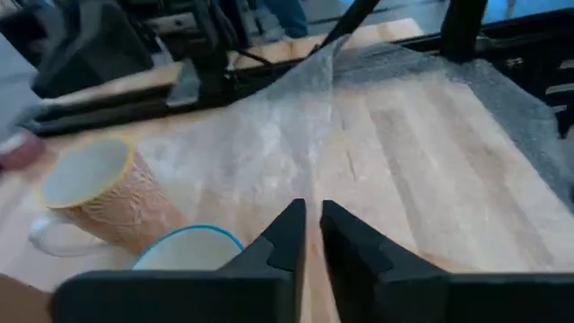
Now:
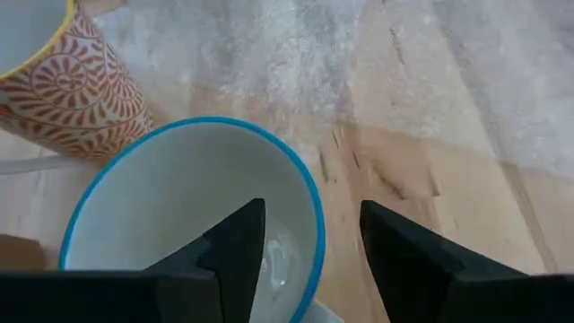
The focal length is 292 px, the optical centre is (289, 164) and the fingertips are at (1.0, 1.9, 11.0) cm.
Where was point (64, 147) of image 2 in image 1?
[110, 237]
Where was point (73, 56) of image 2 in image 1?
[128, 183]
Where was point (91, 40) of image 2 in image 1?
[140, 172]
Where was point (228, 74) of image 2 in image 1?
[228, 184]
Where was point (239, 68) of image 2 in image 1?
[236, 179]
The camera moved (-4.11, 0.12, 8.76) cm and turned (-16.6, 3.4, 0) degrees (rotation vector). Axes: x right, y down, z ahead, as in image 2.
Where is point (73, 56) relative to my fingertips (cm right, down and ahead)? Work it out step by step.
Match in image 1: (128, 183)
Lens distortion: small
With the camera's turn undone = (128, 183) rotated by (16.6, -3.4, 0) degrees = (100, 96)
Shift in y = 96 - 56 = 40 px
Pixels from centre = 96 - 164 = -68 px
Depth = (focal length * move down - pixels from centre * move ahead) / shift = (292 * 0.12 - (-68) * 8.76) / 40 = (35.04 - (-595.68)) / 40 = 630.72 / 40 = 15.8 cm
Right of the camera ≈ -11.9 cm
Down from the camera ≈ -5.9 cm
From the fingertips = (right, down, depth) - fingertips = (-11.9, -5.9, 15.8) - (1.0, 1.9, 11.0) = (-12.9, -7.8, 4.8) cm
Between the fingers? no
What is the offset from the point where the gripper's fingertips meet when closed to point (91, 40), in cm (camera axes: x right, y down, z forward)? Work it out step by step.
Match in image 1: (140, 172)
Lens distortion: small
With the camera's turn undone = (140, 172) rotated by (16.6, -3.4, 0) degrees = (112, 84)
Shift in y = 84 - 40 = 44 px
Pixels from centre = 84 - 164 = -80 px
Depth = (focal length * move down - pixels from centre * move ahead) / shift = (292 * 0.12 - (-80) * 8.76) / 44 = (35.04 - (-700.8)) / 44 = 735.84 / 44 = 16.7 cm
Right of the camera ≈ -11.5 cm
Down from the camera ≈ -7.2 cm
From the fingertips = (right, down, depth) - fingertips = (-11.5, -7.2, 16.7) - (1.0, 1.9, 11.0) = (-12.5, -9.1, 5.7) cm
Between the fingers? no
